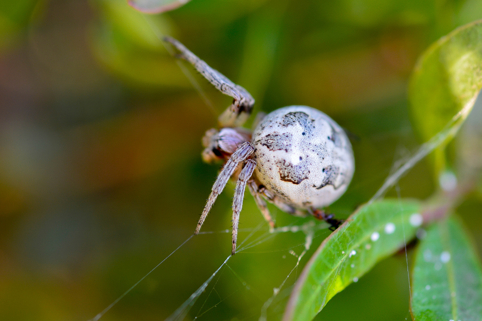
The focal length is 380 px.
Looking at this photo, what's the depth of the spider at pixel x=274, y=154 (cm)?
Approximately 3.5 cm.
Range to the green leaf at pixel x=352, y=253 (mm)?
Maybe 32 mm.
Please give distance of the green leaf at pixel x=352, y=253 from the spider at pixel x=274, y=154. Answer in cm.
It comes to 1.1 cm.
